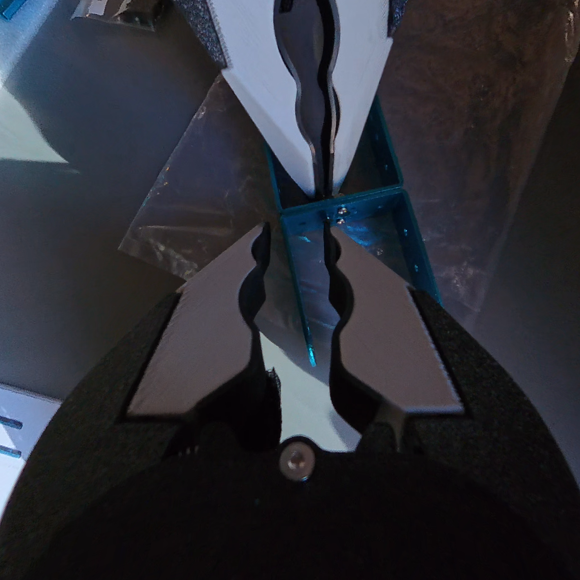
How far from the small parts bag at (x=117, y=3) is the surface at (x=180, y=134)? 10.5 cm
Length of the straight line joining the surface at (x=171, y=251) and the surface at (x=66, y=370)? 7.5 cm
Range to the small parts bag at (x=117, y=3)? 18.4 cm
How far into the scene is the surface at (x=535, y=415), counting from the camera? 6.4 cm
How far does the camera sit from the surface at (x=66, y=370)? 16.3 cm
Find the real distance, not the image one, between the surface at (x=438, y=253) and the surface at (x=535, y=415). 9.8 cm
